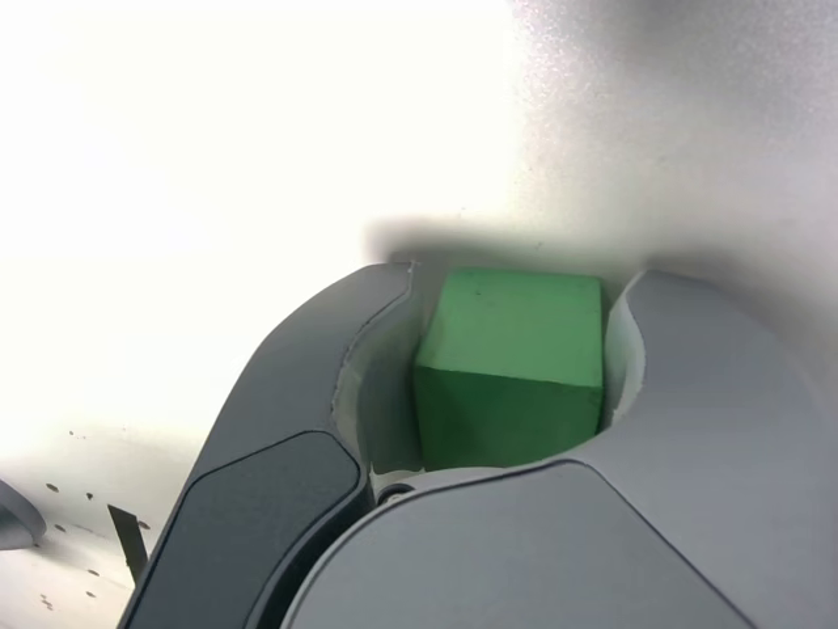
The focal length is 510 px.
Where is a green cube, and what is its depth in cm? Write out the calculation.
Pixel: (511, 355)
Edge pixels: (414, 369), (602, 369)
Size in pixels = 602 - 414 = 188 px
Physical size ≈ 3.8 cm
Depth = focal length × physical size / size in pixels = 510 × 3.8 / 188 = 10.3 cm
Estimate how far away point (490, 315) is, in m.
0.118
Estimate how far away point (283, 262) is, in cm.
15.7
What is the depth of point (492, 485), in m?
0.061
